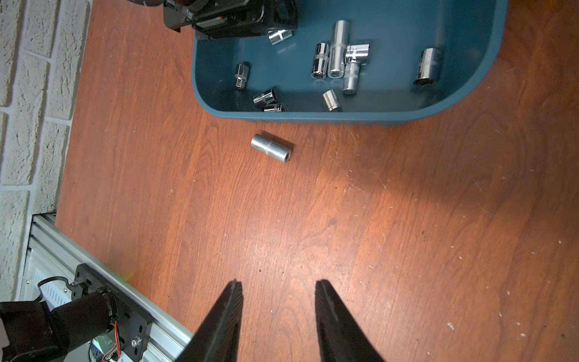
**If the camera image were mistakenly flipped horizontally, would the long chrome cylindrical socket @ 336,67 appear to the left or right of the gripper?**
Left

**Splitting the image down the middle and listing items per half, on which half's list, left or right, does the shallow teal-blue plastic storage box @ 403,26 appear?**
Right

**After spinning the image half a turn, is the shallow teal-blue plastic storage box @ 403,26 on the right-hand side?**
No

